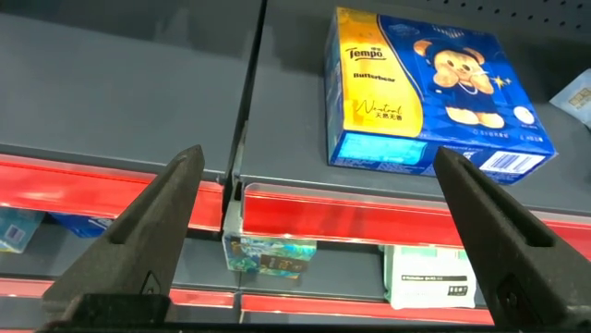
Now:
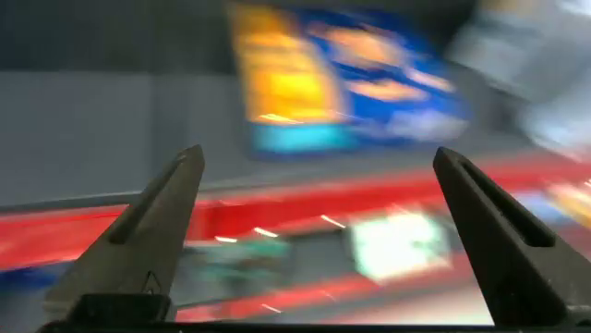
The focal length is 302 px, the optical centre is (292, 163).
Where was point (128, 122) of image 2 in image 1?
[197, 99]
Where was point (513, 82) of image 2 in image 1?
out of view
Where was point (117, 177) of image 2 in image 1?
[179, 150]
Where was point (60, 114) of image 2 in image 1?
[136, 80]
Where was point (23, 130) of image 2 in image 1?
[102, 90]
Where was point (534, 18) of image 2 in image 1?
out of view
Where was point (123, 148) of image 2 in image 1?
[188, 123]
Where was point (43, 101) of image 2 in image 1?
[124, 65]
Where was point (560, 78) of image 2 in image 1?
out of view
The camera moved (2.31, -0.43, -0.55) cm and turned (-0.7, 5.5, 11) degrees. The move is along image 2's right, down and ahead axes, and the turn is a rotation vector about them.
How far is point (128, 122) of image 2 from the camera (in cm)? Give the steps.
Match in image 1: (197, 99)
Lens distortion: small
Without the rotation = (197, 99) rotated by (0.7, -5.5, -11) degrees = (152, 116)
Parallax in x = 152 - 128 = 24 px
Pixels from centre = 152 - 292 = -140 px
Depth = (focal length * move right - pixels from centre * move ahead) / parallax = (302 * 2.31 - (-140) * (-0.55)) / 24 = (697.62 - 77) / 24 = 620.62 / 24 = 25.9 cm
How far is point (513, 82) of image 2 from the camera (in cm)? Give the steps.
Match in image 1: out of view, so can't triangulate
Depth ≈ 34.3 cm
